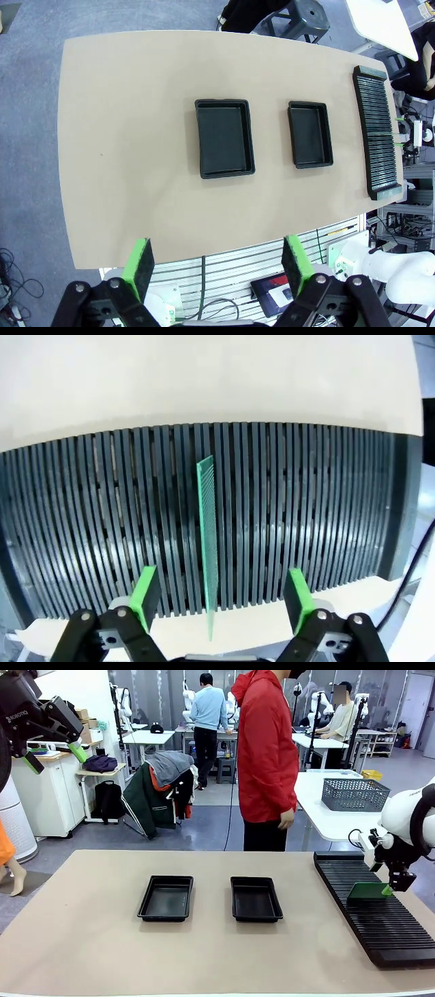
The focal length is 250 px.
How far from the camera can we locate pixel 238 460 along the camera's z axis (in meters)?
0.20

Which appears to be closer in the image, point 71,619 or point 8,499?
point 71,619

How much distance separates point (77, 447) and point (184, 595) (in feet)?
0.55

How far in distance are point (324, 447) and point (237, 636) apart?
0.778 feet

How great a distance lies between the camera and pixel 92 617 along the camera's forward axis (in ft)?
0.28

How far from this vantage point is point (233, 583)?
0.762 ft

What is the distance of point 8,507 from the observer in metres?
0.17

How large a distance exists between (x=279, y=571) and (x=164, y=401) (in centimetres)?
19.2

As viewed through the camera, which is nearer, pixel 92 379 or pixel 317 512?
pixel 92 379

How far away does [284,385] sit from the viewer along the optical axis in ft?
0.70

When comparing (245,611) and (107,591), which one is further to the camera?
(245,611)

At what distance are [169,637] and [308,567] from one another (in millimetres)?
177

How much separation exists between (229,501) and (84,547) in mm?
133

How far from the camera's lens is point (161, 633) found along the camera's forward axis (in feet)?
0.82

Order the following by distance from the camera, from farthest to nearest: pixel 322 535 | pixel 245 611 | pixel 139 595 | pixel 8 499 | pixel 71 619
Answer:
1. pixel 245 611
2. pixel 322 535
3. pixel 8 499
4. pixel 139 595
5. pixel 71 619

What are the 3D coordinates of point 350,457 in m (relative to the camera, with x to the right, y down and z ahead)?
(0.132, -0.041, 0.219)

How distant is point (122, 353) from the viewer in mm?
181

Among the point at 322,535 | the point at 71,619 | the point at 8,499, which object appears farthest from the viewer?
the point at 322,535

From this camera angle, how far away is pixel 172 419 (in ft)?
0.67

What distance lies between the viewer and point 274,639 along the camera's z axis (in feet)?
0.94

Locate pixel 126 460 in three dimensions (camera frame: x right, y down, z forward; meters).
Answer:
(-0.072, -0.030, 0.184)

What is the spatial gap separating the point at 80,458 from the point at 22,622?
0.18m

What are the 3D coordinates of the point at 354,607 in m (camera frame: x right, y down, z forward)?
(0.207, 0.162, 0.305)
